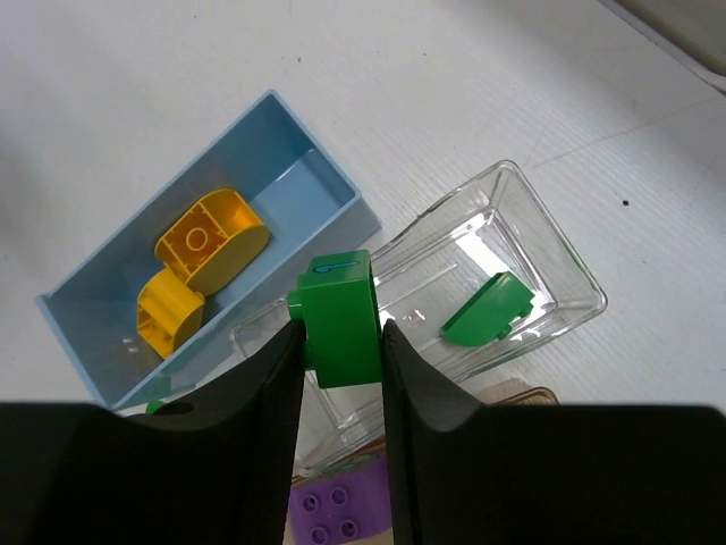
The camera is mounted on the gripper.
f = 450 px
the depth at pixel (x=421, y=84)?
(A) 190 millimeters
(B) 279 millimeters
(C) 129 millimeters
B

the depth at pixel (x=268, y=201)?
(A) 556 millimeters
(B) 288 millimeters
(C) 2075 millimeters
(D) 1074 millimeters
B

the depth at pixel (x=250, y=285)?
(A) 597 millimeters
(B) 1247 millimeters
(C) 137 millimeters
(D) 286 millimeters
D

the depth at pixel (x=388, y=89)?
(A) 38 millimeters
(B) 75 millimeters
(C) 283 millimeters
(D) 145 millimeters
C

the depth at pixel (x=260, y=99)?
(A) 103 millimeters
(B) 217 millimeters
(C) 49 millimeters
B

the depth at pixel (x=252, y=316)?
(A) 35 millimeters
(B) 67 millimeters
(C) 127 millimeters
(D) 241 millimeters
D

